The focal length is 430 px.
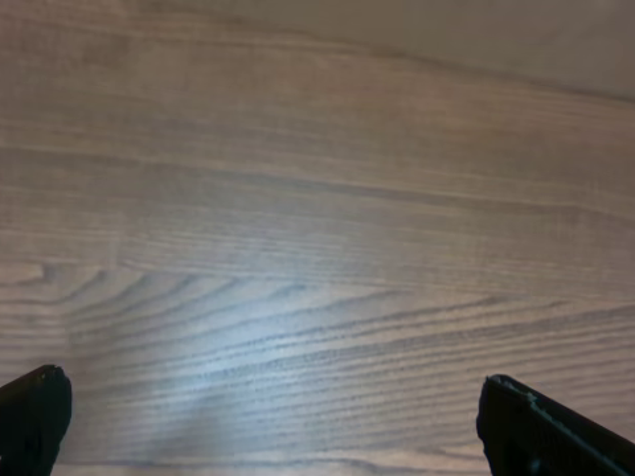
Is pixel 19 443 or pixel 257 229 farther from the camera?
pixel 257 229

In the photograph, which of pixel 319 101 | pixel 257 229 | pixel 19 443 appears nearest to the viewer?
pixel 19 443

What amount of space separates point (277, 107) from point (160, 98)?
102mm

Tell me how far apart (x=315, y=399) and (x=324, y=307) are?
0.225ft

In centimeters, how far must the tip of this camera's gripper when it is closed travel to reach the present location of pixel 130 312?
22.7

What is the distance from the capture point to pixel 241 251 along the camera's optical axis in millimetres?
329

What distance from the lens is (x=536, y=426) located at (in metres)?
0.079

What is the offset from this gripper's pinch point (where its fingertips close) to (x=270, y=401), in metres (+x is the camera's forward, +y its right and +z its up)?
(0.205, -0.024, -0.081)

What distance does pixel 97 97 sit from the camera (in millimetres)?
332

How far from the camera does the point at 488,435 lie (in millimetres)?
95

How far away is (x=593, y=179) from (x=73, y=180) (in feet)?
1.699

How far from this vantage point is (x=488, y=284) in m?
0.398

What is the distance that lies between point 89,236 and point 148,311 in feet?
0.229

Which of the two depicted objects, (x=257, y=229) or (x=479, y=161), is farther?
(x=479, y=161)

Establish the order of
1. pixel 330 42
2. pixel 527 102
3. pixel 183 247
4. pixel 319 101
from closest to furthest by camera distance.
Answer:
pixel 183 247
pixel 319 101
pixel 330 42
pixel 527 102

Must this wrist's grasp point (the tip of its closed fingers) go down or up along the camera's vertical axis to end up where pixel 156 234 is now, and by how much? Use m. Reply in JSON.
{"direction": "up", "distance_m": 0.036}

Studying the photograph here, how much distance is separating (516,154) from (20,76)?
468mm

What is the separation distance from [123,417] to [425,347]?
0.231 m

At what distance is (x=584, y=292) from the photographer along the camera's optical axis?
0.433m

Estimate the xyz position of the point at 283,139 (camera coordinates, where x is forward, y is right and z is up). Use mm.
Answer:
(378, -31, 87)

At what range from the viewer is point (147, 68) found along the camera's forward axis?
14.02 inches

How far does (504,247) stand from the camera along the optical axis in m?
0.420

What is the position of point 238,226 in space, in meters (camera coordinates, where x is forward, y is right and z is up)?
(0.336, -0.063, 0.009)

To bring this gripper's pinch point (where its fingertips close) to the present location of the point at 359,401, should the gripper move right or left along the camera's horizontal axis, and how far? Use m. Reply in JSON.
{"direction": "right", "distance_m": 0.040}

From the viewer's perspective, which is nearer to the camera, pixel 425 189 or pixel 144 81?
pixel 144 81

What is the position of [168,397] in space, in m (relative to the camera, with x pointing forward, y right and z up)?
(0.277, -0.099, -0.106)

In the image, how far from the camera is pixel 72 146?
312 mm
